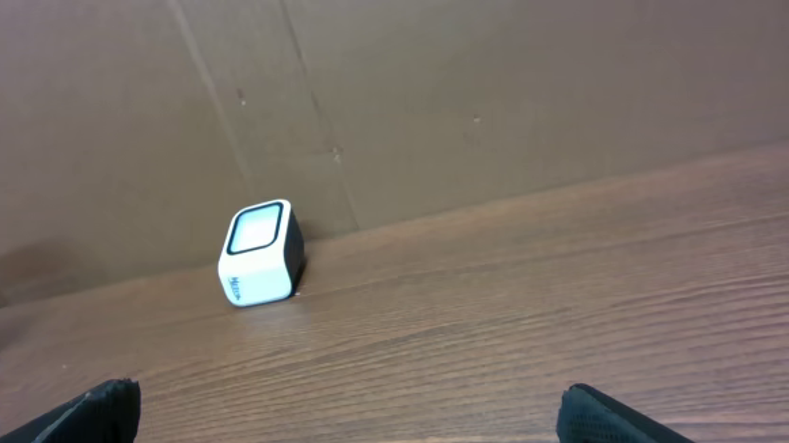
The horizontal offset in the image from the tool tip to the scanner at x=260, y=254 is 11 centimetres to the left.
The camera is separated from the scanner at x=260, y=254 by 53 centimetres.
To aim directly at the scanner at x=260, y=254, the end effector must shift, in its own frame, down.
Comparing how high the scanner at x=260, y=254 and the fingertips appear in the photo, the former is higher.
